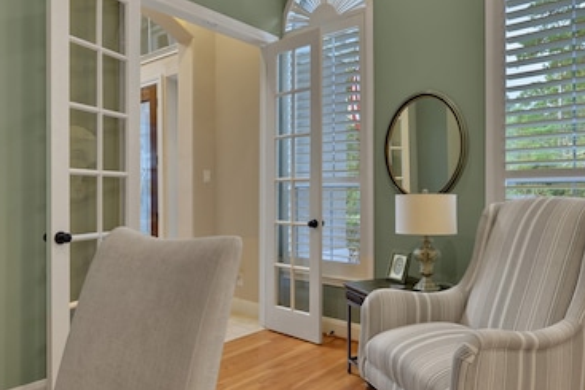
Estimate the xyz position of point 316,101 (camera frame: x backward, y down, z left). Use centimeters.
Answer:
(-329, -66, -18)

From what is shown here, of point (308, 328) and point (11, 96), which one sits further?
point (308, 328)

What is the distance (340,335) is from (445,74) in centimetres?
195

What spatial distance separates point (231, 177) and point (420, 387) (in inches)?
115

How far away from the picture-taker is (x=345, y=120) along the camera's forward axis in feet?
10.9

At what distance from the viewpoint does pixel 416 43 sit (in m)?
2.94

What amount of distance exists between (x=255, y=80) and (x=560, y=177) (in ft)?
8.54

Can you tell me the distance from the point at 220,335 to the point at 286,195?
286 centimetres

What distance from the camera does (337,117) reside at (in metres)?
3.37

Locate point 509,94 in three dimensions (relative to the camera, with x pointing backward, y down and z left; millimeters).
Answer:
(-2518, -562, -1220)

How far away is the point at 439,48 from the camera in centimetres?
284

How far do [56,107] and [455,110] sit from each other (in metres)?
2.10

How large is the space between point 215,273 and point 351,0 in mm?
3065

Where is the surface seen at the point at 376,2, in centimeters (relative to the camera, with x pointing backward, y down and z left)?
(-316, -131, -59)

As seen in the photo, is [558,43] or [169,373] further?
[558,43]

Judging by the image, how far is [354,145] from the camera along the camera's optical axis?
327 centimetres

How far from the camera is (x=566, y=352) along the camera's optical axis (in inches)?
61.1

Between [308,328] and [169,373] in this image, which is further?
[308,328]

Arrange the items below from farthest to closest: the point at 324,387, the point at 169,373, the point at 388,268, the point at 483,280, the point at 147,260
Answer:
the point at 388,268
the point at 324,387
the point at 483,280
the point at 147,260
the point at 169,373

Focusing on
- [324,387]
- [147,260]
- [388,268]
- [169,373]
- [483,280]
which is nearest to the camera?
[169,373]

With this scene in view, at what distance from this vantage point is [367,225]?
3177mm

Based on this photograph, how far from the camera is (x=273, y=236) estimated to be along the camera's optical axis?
363cm

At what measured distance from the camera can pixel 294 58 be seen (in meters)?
3.51
